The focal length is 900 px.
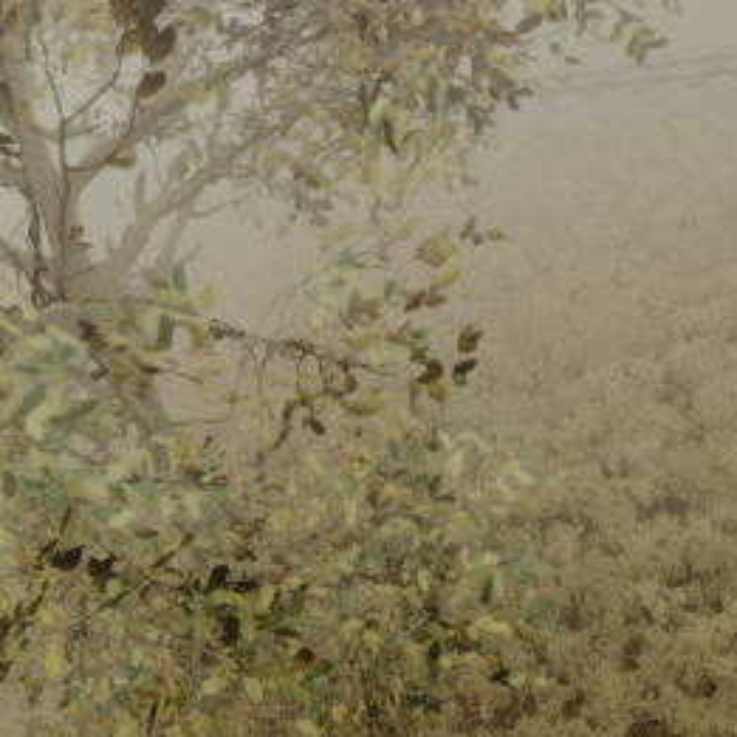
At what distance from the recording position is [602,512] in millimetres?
11055

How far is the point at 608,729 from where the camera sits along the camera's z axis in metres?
8.59

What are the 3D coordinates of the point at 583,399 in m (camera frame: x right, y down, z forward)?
(2.86, 0.52, 13.57)

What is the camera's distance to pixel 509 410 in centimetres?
1304

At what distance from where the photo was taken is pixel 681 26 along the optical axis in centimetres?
3152

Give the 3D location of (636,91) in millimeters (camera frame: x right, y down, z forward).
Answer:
(6323, -6739, 25031)

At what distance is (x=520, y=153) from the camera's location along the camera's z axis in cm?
2415

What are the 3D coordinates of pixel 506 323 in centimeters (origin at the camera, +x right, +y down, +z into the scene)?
(205, -64, 1539)

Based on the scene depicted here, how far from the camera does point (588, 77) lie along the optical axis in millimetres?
27563

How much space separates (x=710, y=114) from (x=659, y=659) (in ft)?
56.6

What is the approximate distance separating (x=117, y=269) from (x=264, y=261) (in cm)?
1155

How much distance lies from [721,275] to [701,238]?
1844 millimetres

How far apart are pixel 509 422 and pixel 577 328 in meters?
3.02

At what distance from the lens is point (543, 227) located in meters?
19.5

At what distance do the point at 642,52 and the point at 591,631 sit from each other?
18.0 ft

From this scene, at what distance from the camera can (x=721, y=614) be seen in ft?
29.1
